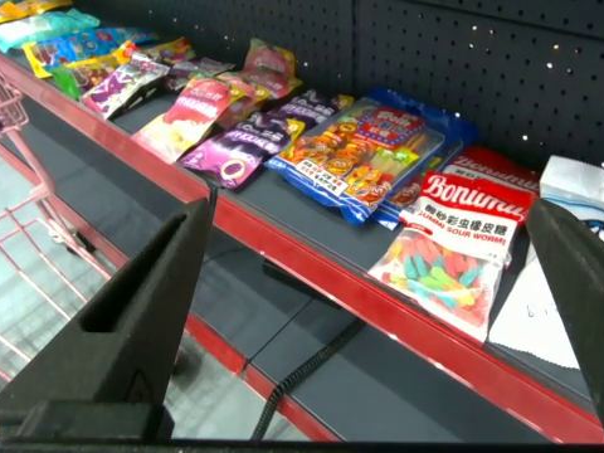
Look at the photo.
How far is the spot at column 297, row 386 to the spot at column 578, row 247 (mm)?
758 mm.
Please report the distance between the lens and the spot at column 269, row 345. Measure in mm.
863 mm.
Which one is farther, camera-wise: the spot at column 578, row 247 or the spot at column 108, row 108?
The spot at column 108, row 108.
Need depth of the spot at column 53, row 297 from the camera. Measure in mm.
1113 mm.
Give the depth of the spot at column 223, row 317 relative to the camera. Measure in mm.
923 mm.
